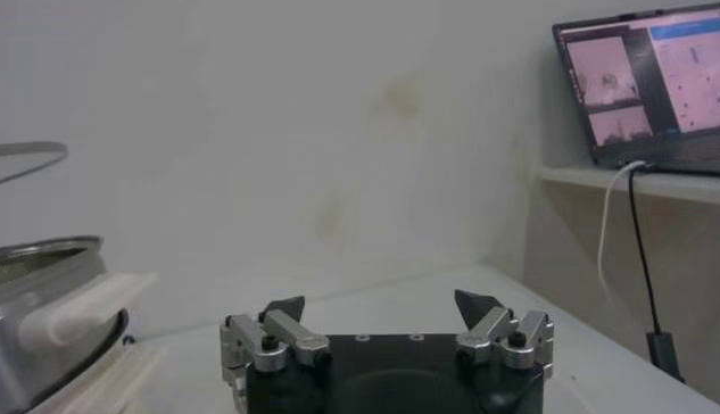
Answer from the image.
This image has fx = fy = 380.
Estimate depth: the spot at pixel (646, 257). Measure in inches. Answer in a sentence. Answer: Seen from the camera, the spot at pixel (646, 257) lies at a depth of 26.8 in.
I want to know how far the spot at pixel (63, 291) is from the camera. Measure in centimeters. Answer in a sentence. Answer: In this image, the depth of the spot at pixel (63, 291) is roughly 24.9 cm.
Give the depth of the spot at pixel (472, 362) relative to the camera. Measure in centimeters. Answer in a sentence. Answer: Measured from the camera, the spot at pixel (472, 362) is 14.4 cm away.
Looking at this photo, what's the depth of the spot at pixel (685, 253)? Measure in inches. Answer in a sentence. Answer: The spot at pixel (685, 253) has a depth from the camera of 25.4 in.
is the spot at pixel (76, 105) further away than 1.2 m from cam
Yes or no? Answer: No.
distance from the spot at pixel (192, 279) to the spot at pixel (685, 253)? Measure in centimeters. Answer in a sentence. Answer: The actual distance between the spot at pixel (192, 279) and the spot at pixel (685, 253) is close to 85.0 cm.
